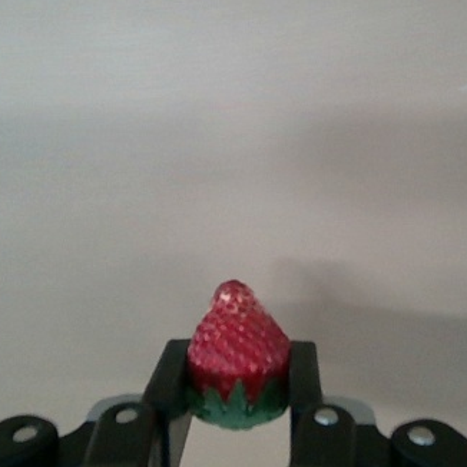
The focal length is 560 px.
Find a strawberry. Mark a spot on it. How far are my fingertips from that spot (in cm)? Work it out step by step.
Where the fingertips would meet: pixel (243, 374), depth ≈ 16.4 cm
Strawberry: pixel (239, 348), depth ≈ 13.9 cm
Ahead = object depth − fingertip depth = 13.9 − 16.4 = -2.5 cm
Right of the fingertips ≈ 0.1 cm
Down from the fingertips ≈ -1.5 cm
Distance = √(ahead² + right² + down²) = √((-2.5)² + 0.1² + (-1.5)²) = 2.9 cm
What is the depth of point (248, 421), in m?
0.138
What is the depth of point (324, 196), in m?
0.188
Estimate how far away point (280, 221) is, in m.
0.192
